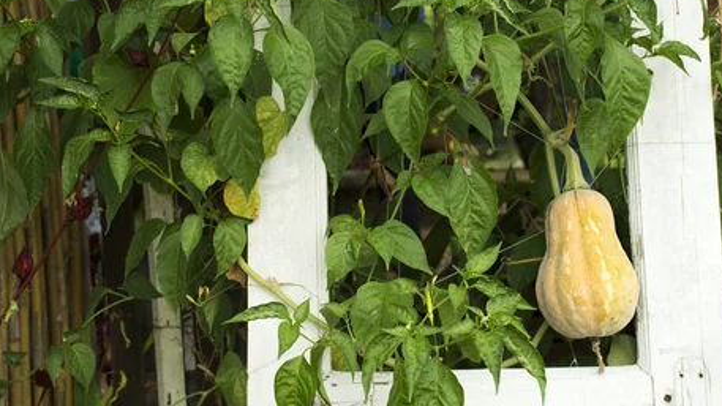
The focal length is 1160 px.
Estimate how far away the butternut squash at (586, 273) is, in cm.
140.9
